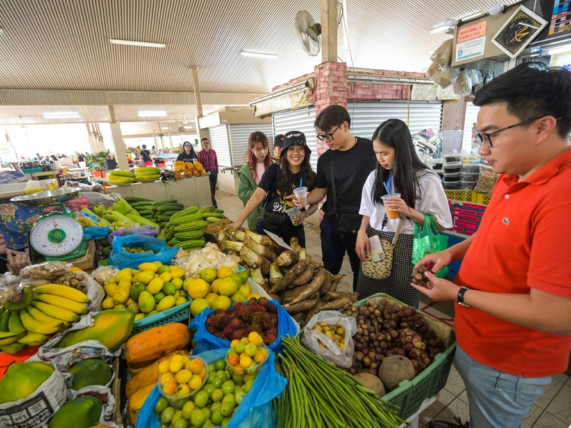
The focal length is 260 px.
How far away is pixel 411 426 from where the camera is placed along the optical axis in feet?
4.39

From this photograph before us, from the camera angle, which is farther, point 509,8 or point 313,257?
point 313,257

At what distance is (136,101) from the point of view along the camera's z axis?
514 inches

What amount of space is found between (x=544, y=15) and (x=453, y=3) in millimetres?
7205

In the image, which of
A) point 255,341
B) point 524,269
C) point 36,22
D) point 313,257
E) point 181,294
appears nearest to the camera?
point 524,269

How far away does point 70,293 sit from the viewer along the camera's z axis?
1362 mm

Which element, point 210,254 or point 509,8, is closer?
point 210,254

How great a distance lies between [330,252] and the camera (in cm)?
269

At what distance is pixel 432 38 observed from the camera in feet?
31.7

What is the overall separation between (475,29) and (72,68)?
13.0 metres

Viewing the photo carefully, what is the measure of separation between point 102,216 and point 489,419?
159 inches

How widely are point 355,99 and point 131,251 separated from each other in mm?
5469

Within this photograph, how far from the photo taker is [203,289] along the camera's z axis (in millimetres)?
1629

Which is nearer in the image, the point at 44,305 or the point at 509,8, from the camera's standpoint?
the point at 44,305

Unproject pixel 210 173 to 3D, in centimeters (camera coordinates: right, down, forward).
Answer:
(-216, -116, 764)

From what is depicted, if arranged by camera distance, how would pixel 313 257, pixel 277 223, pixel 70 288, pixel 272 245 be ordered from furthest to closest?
pixel 313 257, pixel 277 223, pixel 272 245, pixel 70 288

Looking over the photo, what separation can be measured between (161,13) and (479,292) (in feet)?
34.3

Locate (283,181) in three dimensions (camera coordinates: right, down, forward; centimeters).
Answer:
(-2, -33, 265)

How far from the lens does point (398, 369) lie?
4.04 feet

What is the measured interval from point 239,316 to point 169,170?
626 cm

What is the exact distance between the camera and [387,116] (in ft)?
21.5

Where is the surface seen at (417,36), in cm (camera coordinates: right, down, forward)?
(477, -639, 966)

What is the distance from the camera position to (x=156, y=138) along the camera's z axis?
3080 centimetres
